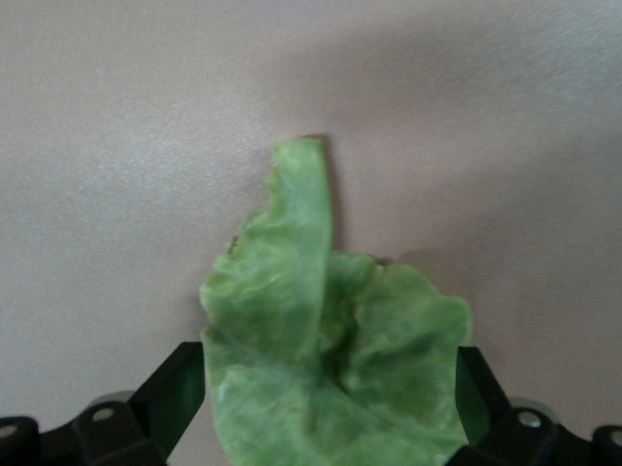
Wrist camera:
Estimate the sideways and vertical offset of the lettuce located at (331, 344) from the gripper's line of sight. (Unit: mm) A rough figure will do. Reply in plain English.
=> Approximately 1 mm to the right and 11 mm up.
